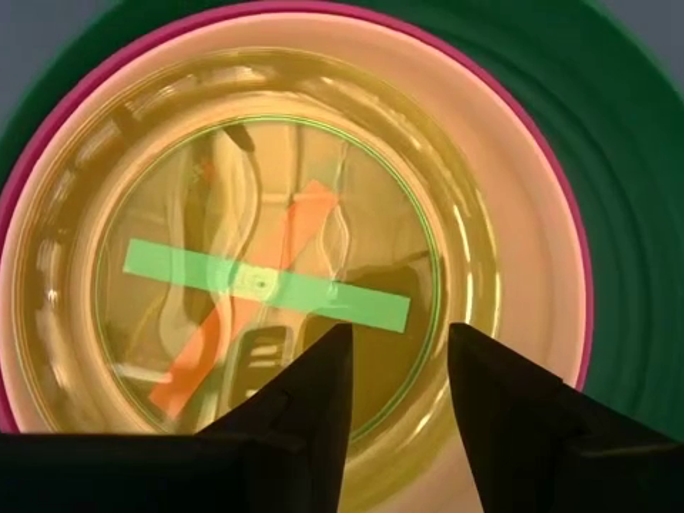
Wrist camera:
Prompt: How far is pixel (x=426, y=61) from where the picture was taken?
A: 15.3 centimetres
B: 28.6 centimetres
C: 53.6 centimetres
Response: A

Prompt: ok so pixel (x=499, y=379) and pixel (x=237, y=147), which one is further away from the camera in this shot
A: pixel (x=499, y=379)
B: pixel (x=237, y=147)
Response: B

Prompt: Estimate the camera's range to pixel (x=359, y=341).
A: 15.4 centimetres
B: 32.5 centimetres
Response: A

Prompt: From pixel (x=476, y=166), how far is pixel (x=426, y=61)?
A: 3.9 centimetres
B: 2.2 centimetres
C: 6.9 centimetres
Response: A

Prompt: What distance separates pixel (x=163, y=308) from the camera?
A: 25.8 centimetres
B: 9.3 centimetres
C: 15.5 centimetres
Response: C

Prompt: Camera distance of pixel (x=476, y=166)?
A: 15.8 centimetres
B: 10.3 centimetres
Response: A

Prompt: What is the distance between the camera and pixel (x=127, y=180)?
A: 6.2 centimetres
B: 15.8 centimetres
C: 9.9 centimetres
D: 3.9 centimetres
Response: B

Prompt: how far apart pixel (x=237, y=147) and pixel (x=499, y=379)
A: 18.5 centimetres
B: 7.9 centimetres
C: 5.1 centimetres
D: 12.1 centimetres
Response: D

